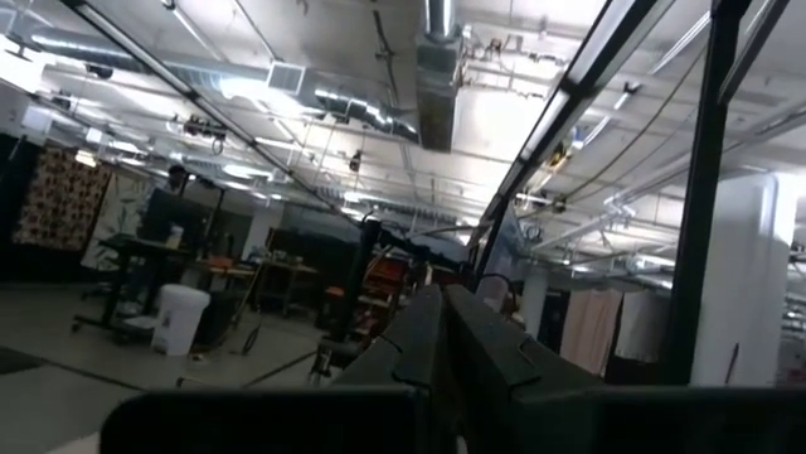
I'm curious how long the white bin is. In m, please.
approx. 0.61 m
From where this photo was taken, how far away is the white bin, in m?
approx. 3.76 m
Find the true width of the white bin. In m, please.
approx. 0.36 m
